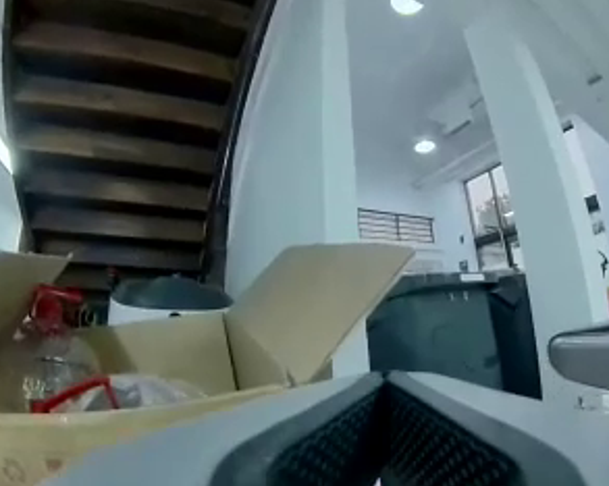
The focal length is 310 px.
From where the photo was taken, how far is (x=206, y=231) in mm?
2088

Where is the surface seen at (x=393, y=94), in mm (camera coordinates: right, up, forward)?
(1276, 2239, 4257)

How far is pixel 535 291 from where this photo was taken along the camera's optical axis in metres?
0.96

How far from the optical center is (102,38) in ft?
4.14

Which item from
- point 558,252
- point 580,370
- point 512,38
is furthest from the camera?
point 512,38

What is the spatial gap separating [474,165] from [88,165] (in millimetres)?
6263

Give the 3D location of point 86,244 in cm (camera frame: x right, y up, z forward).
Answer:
(-147.4, -2.1, 199.9)

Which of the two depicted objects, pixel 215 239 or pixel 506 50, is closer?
pixel 506 50

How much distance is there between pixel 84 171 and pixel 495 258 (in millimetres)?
6191

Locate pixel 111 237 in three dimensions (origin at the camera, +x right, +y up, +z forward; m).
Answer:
(-1.273, 0.022, 1.991)

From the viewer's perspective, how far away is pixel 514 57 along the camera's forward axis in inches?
40.81

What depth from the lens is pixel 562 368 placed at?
137 millimetres

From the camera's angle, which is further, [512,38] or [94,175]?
[94,175]

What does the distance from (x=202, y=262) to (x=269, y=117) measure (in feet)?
3.97

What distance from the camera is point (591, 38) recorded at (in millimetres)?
1330

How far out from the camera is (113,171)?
1.78 meters

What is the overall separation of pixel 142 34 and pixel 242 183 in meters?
1.00

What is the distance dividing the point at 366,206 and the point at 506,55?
5.01 m

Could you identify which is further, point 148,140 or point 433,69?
point 433,69

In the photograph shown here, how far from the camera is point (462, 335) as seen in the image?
90.7 cm

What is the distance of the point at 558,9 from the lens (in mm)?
1214

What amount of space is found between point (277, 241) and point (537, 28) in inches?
79.82

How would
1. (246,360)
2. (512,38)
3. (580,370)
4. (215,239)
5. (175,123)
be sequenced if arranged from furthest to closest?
(215,239)
(175,123)
(512,38)
(246,360)
(580,370)
